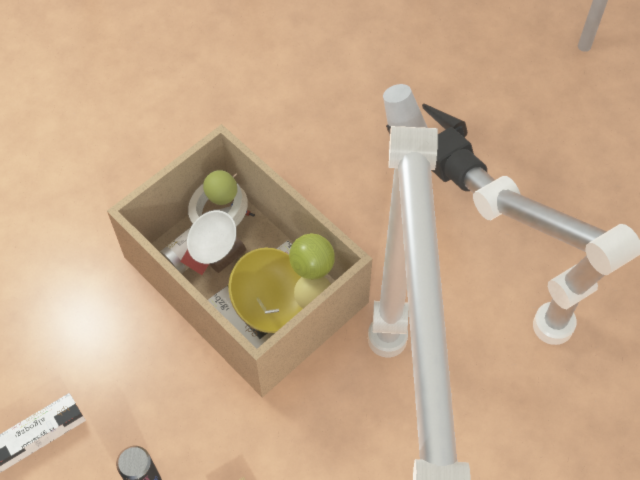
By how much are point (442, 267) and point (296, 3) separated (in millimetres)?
698

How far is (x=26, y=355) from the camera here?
1758 millimetres

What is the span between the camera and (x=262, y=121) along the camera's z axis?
2.00 m

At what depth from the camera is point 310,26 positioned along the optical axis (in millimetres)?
2119

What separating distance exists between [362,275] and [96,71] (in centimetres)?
77.5

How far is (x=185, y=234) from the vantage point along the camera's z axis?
1.81 meters

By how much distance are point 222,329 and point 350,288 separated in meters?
0.23

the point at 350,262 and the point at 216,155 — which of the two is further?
the point at 216,155

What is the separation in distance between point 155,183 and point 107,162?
0.861ft

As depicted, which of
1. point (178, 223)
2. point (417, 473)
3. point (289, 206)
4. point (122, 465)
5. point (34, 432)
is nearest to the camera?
point (417, 473)

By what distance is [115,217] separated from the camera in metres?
1.70

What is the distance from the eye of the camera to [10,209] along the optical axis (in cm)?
190.3

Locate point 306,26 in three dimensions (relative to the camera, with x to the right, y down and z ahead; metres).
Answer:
(-0.029, -0.453, 2.119)

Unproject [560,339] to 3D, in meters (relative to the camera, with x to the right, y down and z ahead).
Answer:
(0.419, 0.173, 1.739)

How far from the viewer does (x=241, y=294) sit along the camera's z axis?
5.715ft

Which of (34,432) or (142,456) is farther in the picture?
(34,432)

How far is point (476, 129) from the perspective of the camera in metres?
1.99
